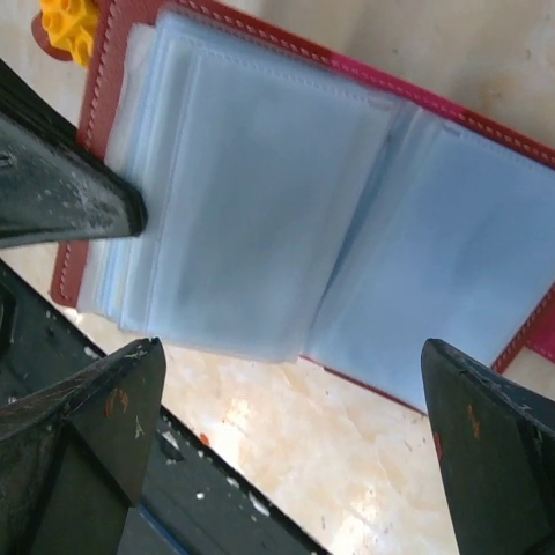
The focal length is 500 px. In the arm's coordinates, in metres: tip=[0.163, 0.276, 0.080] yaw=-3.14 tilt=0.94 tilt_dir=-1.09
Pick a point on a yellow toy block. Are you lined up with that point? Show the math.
Yellow toy block: pixel (68, 31)
Going straight down, the gripper lands at: (332, 336)
Error right in the picture ≈ -0.153 m
Error up in the picture ≈ 0.137 m
Picture right, in the arm's axes = (cos(yaw), sin(yaw)) = (cos(-3.14), sin(-3.14)) = (-1.000, -0.002)
Picture up, in the arm's axes = (-sin(yaw), cos(yaw)) = (0.002, -1.000)
Move = error right × picture right + error up × picture up = -0.153 × (-1.000, -0.002) + 0.137 × (0.002, -1.000) = (0.153, -0.137) m
New position = tip + move = (0.163, 0.276) + (0.153, -0.137) = (0.316, 0.139) m
Length of the move = √(0.153² + (-0.137)²) = 0.205 m
Lined up (within 0.02 m)? 0.205 ≥ 0.02, so no
